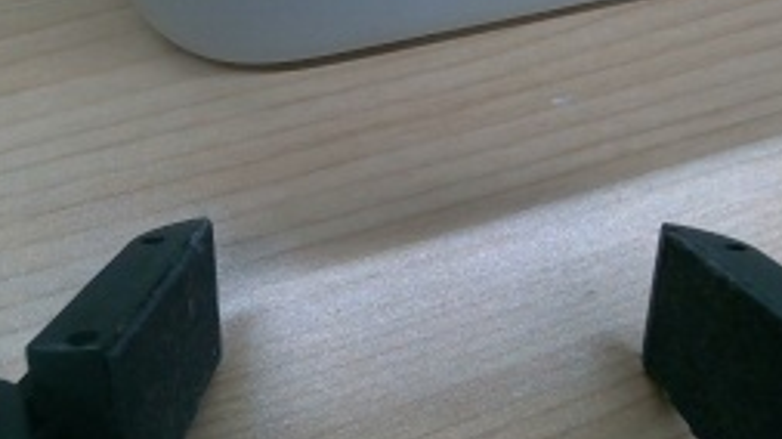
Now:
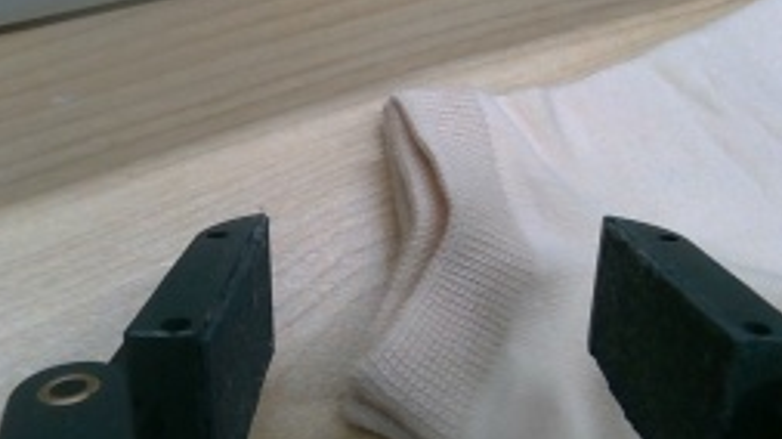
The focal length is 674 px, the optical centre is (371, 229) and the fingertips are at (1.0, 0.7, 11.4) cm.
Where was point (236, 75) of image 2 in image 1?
[735, 86]
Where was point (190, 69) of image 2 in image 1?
[684, 76]
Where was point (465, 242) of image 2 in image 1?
out of view
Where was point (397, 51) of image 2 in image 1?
out of view
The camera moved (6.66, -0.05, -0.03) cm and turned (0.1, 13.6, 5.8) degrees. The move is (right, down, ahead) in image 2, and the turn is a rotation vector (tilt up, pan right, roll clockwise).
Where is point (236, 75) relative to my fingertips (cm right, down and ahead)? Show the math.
Match in image 1: (735, 86)
Lens distortion: small
Without the rotation = (735, 86) rotated by (-0.1, -13.6, -5.8) degrees = (535, 75)
Parallax in x = 535 - 236 = 299 px
Pixels from centre = 535 - 371 = 164 px
Depth = (focal length * move right - pixels from centre * move ahead) / parallax = (674 * 6.66 - 164 * (-0.03)) / 299 = (4488.84 - (-4.92)) / 299 = 4493.76 / 299 = 15.0 cm
Right of the camera = (x - centre x) * depth / focal length = (236 - 371) * 15.0 / 674 = -3.0 cm
Down from the camera = (y - centre y) * depth / focal length = (75 - 229) * 15.0 / 674 = -3.4 cm
Offset = (right, down, depth) - fingertips = (-3.0, -3.4, 15.0) - (1.0, 0.7, 11.4) = (-4.0, -4.1, 3.6) cm
If I closed now, would that point be between the fingertips? no
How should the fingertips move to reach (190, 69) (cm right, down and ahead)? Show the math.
Match in image 1: (684, 76)
Lens distortion: small
Without the rotation = (684, 76) rotated by (-0.1, -13.6, -5.8) degrees = (491, 67)
Parallax in x = 491 - 190 = 301 px
Pixels from centre = 491 - 371 = 120 px
Depth = (focal length * move right - pixels from centre * move ahead) / parallax = (674 * 6.66 - 120 * (-0.03)) / 301 = (4488.84 - (-3.6)) / 301 = 4492.44 / 301 = 14.9 cm
Right of the camera = (x - centre x) * depth / focal length = (190 - 371) * 14.9 / 674 = -4.0 cm
Down from the camera = (y - centre y) * depth / focal length = (69 - 229) * 14.9 / 674 = -3.5 cm
Offset = (right, down, depth) - fingertips = (-4.0, -3.5, 14.9) - (1.0, 0.7, 11.4) = (-5.0, -4.2, 3.5) cm
If I closed now, would that point be between the fingertips? no
